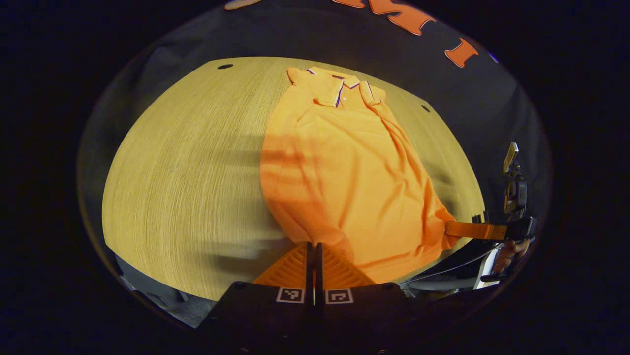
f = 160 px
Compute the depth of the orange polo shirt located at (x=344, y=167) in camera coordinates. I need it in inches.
8.8 in
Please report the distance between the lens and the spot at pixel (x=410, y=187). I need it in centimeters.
23.5 cm
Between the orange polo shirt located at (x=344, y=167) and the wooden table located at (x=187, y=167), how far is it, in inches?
8.9 in
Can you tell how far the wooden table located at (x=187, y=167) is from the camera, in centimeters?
16.3 cm
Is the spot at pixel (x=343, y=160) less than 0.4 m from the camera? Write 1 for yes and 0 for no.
1
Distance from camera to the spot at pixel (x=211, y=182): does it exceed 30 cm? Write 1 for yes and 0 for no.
0
